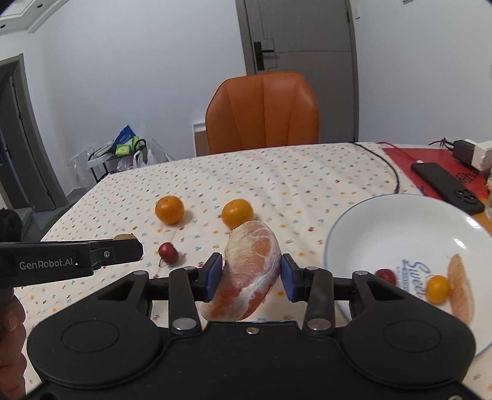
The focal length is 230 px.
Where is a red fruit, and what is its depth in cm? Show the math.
Pixel: (168, 253)
Edges: (161, 244), (175, 264)
Apparent size = sqrt((175 - 161)^2 + (264 - 244)^2) = 24 px
Actual size: about 2.8 cm
Distance from the camera = focal length * actual size / apparent size = 230 * 2.8 / 24 = 26.8 cm
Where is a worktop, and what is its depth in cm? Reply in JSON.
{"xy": [307, 172], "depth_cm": 40.2}
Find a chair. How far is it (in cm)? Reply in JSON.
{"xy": [261, 112], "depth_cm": 95.1}
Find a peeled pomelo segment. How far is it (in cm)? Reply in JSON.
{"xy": [249, 267], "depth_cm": 12.3}
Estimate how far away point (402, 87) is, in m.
0.94
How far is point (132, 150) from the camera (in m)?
1.78
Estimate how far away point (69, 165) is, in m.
2.04
